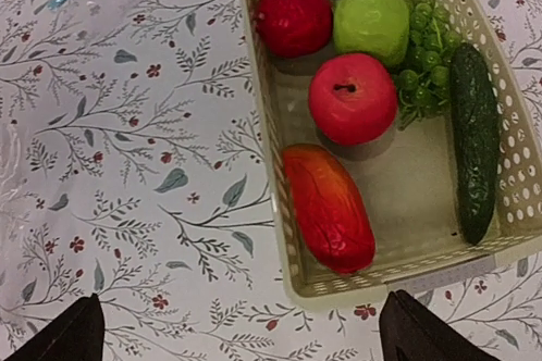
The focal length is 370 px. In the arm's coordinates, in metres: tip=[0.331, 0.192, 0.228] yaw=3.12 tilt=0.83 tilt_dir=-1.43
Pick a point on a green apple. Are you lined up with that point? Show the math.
Green apple: pixel (372, 23)
Where the gripper would land if lowered vertically: (286, 282)
Error right in the picture ≈ 0.090 m
Error up in the picture ≈ 0.199 m
Picture right, in the arm's axes = (cos(yaw), sin(yaw)) = (cos(3.12), sin(3.12)) = (-1.000, 0.022)
Picture up, in the arm's axes = (-sin(yaw), cos(yaw)) = (-0.022, -1.000)
Move = error right × picture right + error up × picture up = 0.090 × (-1.000, 0.022) + 0.199 × (-0.022, -1.000) = (-0.094, -0.197) m
New position = tip + move = (0.331, 0.192) + (-0.094, -0.197) = (0.237, -0.005) m
Distance to move = √((-0.094)² + (-0.197)²) = 0.218 m
Lined up (within 0.02 m)? 0.218 ≥ 0.02, so no
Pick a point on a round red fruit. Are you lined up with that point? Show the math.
Round red fruit: pixel (352, 97)
Where the gripper would land if lowered vertically: (286, 282)
Error right in the picture ≈ 0.062 m
Error up in the picture ≈ 0.134 m
Picture right, in the arm's axes = (cos(yaw), sin(yaw)) = (cos(3.12), sin(3.12)) = (-1.000, 0.022)
Picture up, in the arm's axes = (-sin(yaw), cos(yaw)) = (-0.022, -1.000)
Move = error right × picture right + error up × picture up = 0.062 × (-1.000, 0.022) + 0.134 × (-0.022, -1.000) = (-0.065, -0.133) m
New position = tip + move = (0.331, 0.192) + (-0.065, -0.133) = (0.266, 0.059) m
Distance to move = √((-0.065)² + (-0.133)²) = 0.148 m
Lined up (within 0.02 m)? 0.148 ≥ 0.02, so no
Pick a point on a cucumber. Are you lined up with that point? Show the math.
Cucumber: pixel (475, 140)
Where the gripper would land if lowered vertically: (286, 282)
Error right in the picture ≈ 0.160 m
Error up in the picture ≈ 0.093 m
Picture right, in the arm's axes = (cos(yaw), sin(yaw)) = (cos(3.12), sin(3.12)) = (-1.000, 0.022)
Picture up, in the arm's axes = (-sin(yaw), cos(yaw)) = (-0.022, -1.000)
Move = error right × picture right + error up × picture up = 0.160 × (-1.000, 0.022) + 0.093 × (-0.022, -1.000) = (-0.162, -0.089) m
New position = tip + move = (0.331, 0.192) + (-0.162, -0.089) = (0.169, 0.103) m
Distance to move = √((-0.162)² + (-0.089)²) = 0.185 m
Lined up (within 0.02 m)? 0.185 ≥ 0.02, so no
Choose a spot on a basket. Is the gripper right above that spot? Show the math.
Basket: pixel (262, 86)
Where the gripper would land if lowered vertically: (286, 282)
Error right in the picture ≈ -0.005 m
Error up in the picture ≈ 0.148 m
Picture right, in the arm's axes = (cos(yaw), sin(yaw)) = (cos(3.12), sin(3.12)) = (-1.000, 0.022)
Picture up, in the arm's axes = (-sin(yaw), cos(yaw)) = (-0.022, -1.000)
Move = error right × picture right + error up × picture up = -0.005 × (-1.000, 0.022) + 0.148 × (-0.022, -1.000) = (0.002, -0.148) m
New position = tip + move = (0.331, 0.192) + (0.002, -0.148) = (0.333, 0.044) m
Distance to move = √(0.002² + (-0.148)²) = 0.148 m
Lined up (within 0.02 m)? 0.148 ≥ 0.02, so no
